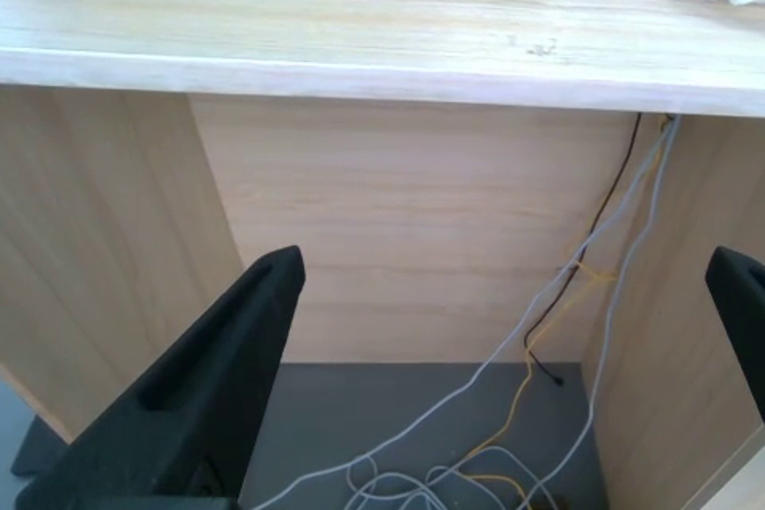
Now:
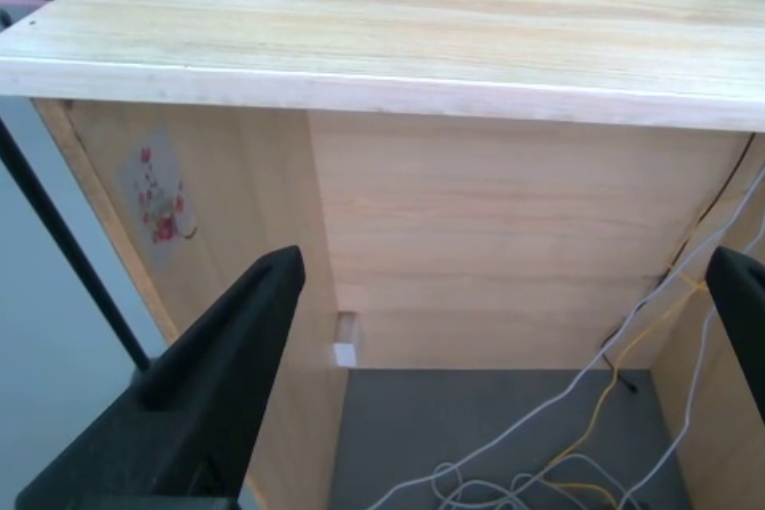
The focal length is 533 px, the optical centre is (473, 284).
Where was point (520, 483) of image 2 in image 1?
[435, 475]
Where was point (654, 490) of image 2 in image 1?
[568, 481]
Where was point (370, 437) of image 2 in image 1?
[290, 428]
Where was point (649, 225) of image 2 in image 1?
[550, 215]
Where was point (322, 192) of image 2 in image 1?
[216, 182]
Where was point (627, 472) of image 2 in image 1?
[541, 463]
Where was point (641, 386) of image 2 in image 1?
[568, 379]
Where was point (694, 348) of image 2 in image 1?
[608, 339]
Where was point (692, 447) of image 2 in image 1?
[608, 439]
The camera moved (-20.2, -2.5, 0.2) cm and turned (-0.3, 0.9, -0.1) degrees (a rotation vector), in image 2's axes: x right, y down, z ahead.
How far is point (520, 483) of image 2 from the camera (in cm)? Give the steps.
Same point in image 1: (435, 475)
Lens distortion: small
Without the rotation = (435, 475) rotated by (0.3, -0.9, 0.1) degrees = (426, 472)
Parallax in x = 426 − 520 = -94 px
Pixels from centre = 426 − 473 = -47 px
Depth = (focal length × move right − pixels from centre × move ahead) ÷ parallax = (533 × (-20.2) − (-47) × 0.2) ÷ (-94) = (-10766.6 − (-9.4)) ÷ (-94) = -10757.2 ÷ (-94) = 114.4 cm
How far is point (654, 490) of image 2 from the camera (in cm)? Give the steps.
Same point in image 1: (568, 481)
Lens distortion: small
Without the rotation = (568, 481) rotated by (0.3, -0.9, 0.1) degrees = (559, 477)
Parallax in x = 559 − 654 = -95 px
Pixels from centre = 559 − 473 = 86 px
Depth = (focal length × move right − pixels from centre × move ahead) ÷ parallax = (533 × (-20.2) − 86 × 0.2) ÷ (-95) = (-10766.6 − 17.2) ÷ (-95) = -10783.8 ÷ (-95) = 113.5 cm
